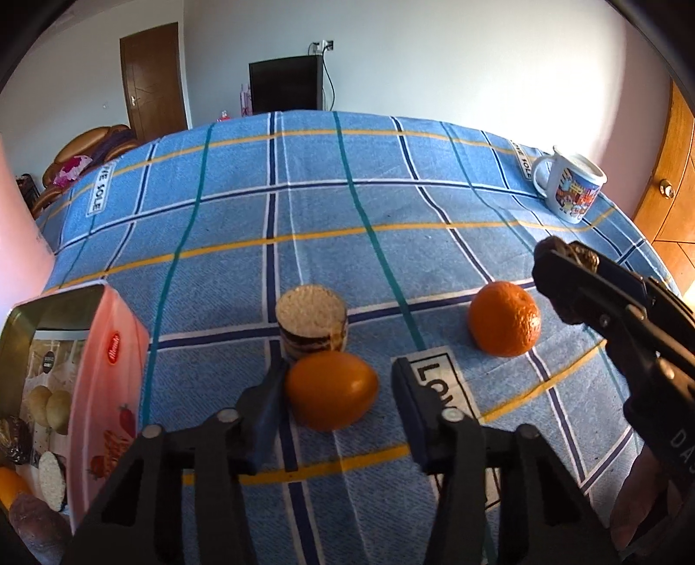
From the camera's viewpoint, the closer of the smooth orange fruit at (330, 389) and the dimpled orange at (504, 320) is the smooth orange fruit.
Point (488, 291) and the dimpled orange at (504, 320) sit about 2.0 cm from each other.
The estimated depth of the table at (304, 209) from the camera is 22.4 cm.
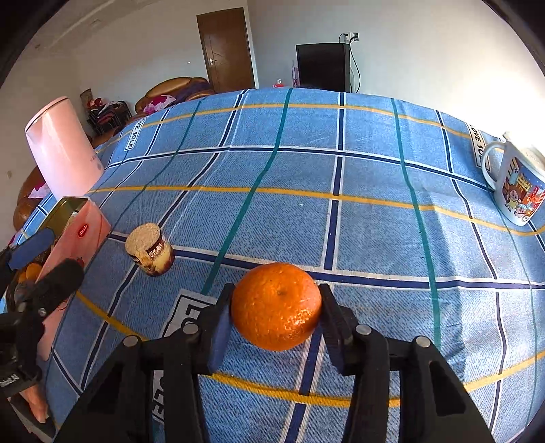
From the camera's viewpoint, the closer of point (161, 315) and the orange at (276, 307) is the orange at (276, 307).
The orange at (276, 307) and point (388, 93) sit about 145.6 cm from each other.
The estimated depth of point (158, 170) from the camera is 26.0 cm.
